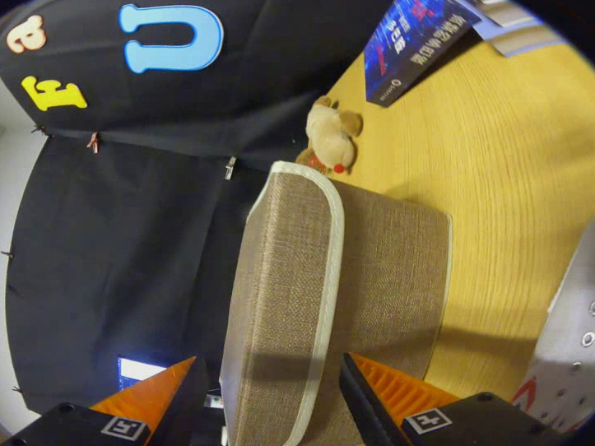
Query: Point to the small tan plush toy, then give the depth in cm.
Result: (332, 137), 48.5cm
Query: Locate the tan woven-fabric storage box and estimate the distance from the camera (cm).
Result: (333, 306), 16.8cm
